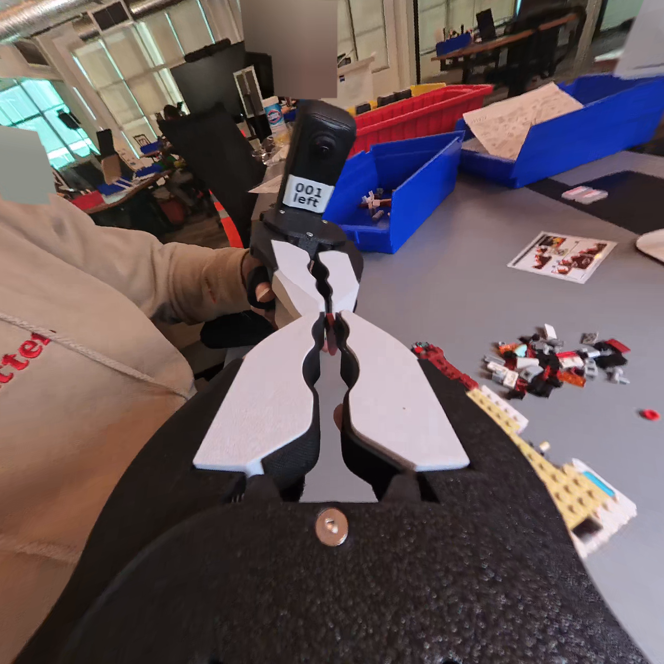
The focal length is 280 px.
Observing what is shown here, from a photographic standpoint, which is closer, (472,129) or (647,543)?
(647,543)

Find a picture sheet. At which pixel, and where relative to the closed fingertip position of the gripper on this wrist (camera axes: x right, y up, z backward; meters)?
(560,257), offset (0.293, 0.088, -0.213)

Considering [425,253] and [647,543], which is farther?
[425,253]

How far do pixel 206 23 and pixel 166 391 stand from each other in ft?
24.92

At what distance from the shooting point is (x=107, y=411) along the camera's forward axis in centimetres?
23.1

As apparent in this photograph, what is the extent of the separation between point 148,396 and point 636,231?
23.54 inches

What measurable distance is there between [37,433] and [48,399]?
0.079ft

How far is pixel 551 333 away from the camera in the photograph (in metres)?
0.27

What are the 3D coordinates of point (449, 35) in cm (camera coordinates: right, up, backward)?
(129.9, 328.1, -308.2)

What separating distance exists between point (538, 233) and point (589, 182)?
185mm

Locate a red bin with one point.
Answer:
(424, 111)

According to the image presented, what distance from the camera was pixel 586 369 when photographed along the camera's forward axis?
236 millimetres

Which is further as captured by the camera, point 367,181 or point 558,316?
point 367,181

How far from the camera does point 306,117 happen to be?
19.0cm

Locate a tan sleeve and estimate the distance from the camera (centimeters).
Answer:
[144,273], 36.5 centimeters

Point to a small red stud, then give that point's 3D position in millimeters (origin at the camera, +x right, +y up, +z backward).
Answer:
(651,414), at (237, -61, -206)

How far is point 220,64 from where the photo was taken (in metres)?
4.38

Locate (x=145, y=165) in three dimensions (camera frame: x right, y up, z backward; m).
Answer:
(-2.451, 2.188, -3.652)

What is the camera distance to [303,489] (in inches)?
9.22

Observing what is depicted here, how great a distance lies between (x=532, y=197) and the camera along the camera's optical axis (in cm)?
48.4

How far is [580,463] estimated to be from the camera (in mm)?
181
